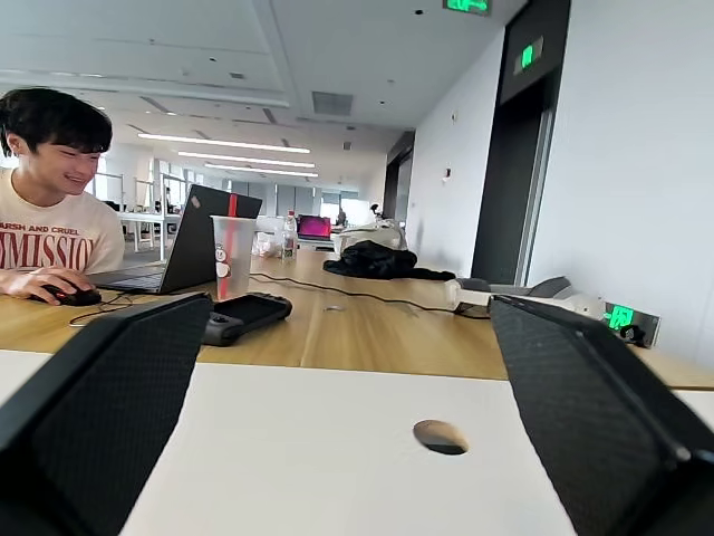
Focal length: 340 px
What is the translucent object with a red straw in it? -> A plastic drinking cup
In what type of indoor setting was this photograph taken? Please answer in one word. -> Office
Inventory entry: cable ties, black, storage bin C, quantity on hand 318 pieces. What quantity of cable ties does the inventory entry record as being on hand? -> The entry records 318 pieces on hand.
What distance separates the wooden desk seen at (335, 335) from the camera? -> Roughly 53.9 cm.
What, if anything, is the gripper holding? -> Nothing
